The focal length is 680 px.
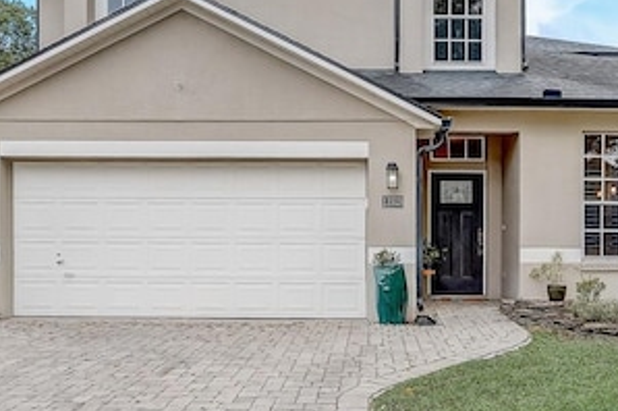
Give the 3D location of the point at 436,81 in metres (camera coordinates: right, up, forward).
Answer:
(2.37, 2.27, 12.33)

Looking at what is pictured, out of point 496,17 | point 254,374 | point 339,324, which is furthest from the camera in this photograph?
point 496,17

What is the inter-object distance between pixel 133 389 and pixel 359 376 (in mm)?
2259

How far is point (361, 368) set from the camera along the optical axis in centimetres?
741

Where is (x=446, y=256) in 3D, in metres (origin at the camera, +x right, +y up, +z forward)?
(2.63, -0.96, 12.64)

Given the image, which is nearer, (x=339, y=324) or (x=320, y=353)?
(x=320, y=353)

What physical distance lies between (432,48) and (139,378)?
345 inches

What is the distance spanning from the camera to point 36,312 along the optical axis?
1105cm

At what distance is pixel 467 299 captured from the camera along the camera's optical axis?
12.3m

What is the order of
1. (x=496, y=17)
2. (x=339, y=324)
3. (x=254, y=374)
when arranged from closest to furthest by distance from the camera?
1. (x=254, y=374)
2. (x=339, y=324)
3. (x=496, y=17)

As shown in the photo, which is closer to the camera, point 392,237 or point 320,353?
point 320,353

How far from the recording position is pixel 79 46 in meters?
10.6

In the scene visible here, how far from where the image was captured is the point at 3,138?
431 inches

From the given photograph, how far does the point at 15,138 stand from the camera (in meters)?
10.9

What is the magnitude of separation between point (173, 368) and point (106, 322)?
3.33 metres

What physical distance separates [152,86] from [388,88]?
12.3 feet

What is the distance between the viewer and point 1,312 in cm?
1092

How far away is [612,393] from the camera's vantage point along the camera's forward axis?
6.01 metres

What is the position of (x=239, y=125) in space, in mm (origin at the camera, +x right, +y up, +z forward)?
(-1036, 1228, 10582)

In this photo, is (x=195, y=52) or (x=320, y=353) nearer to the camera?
(x=320, y=353)

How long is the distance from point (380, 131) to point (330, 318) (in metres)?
2.99

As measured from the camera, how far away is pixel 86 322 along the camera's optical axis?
34.8 ft

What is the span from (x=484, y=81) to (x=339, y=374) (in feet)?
23.1
